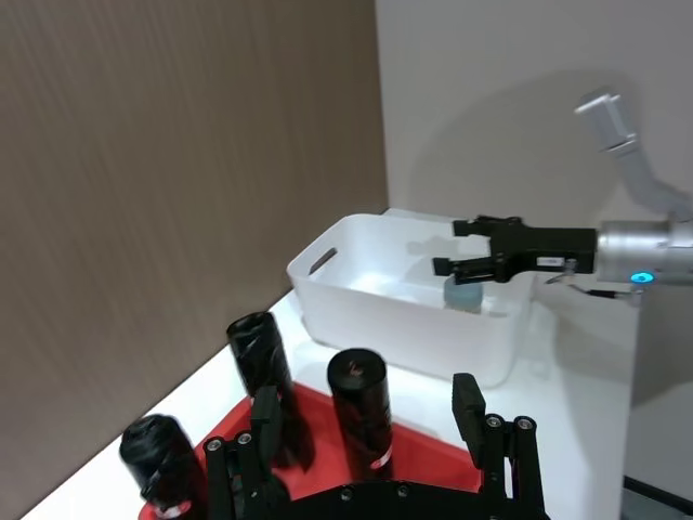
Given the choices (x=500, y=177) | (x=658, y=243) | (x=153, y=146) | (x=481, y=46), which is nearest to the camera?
(x=658, y=243)

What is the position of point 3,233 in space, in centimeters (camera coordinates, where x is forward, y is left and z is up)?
(36.8, 30.1, 1.8)

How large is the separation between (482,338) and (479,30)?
0.522 metres

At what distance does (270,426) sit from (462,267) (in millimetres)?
293

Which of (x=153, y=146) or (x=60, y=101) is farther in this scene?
(x=153, y=146)

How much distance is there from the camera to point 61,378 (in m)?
0.427

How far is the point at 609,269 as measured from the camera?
376 millimetres

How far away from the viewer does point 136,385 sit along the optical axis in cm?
50.4

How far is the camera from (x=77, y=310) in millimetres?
431

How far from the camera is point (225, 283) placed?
1.950 ft

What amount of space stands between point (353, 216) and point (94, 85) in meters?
0.379

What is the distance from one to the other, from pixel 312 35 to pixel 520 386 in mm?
570

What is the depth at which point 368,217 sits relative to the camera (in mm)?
664

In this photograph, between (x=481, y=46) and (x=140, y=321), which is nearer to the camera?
(x=140, y=321)

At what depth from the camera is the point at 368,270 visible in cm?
71.4

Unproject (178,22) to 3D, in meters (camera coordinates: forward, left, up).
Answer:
(0.466, 0.188, 0.255)

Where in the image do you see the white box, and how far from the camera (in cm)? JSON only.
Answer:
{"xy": [378, 314], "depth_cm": 49.9}

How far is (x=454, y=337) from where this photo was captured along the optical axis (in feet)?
1.507
